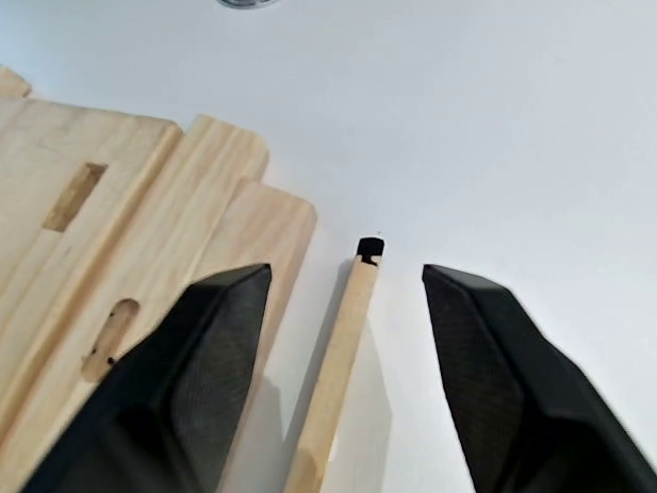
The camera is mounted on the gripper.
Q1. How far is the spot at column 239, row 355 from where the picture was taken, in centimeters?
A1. 7.7 cm or so.

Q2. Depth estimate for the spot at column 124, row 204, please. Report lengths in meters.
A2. 0.142 m.

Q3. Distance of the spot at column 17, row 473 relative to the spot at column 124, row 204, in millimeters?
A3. roughly 101 mm

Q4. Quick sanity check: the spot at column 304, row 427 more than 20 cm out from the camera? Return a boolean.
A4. false

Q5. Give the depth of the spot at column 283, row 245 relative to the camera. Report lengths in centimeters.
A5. 12.8 cm or so.

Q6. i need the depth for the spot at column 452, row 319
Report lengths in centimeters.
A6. Approximately 7.6 cm.

